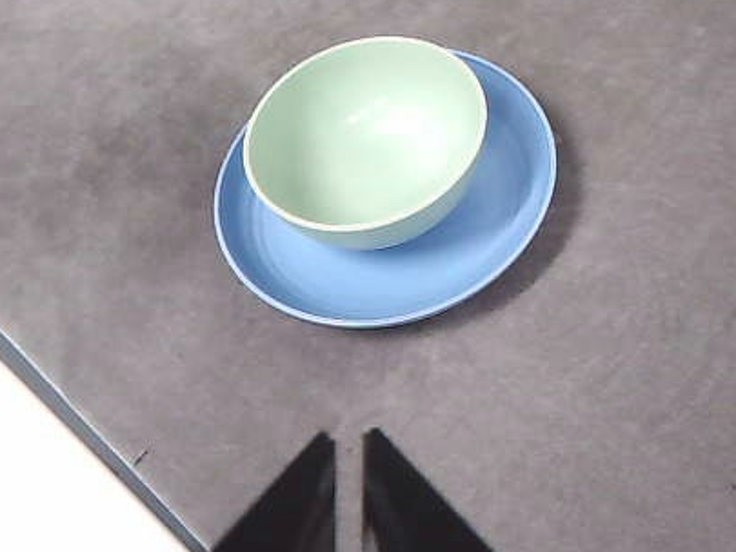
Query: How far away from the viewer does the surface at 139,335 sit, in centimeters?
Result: 47.9 centimeters
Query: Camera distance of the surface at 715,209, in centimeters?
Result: 43.8 centimeters
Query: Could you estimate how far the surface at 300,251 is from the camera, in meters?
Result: 0.476 meters
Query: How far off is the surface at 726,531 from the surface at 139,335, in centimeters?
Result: 32.1 centimeters
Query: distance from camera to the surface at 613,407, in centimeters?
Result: 39.6 centimeters
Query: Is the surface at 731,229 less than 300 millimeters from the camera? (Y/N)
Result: N
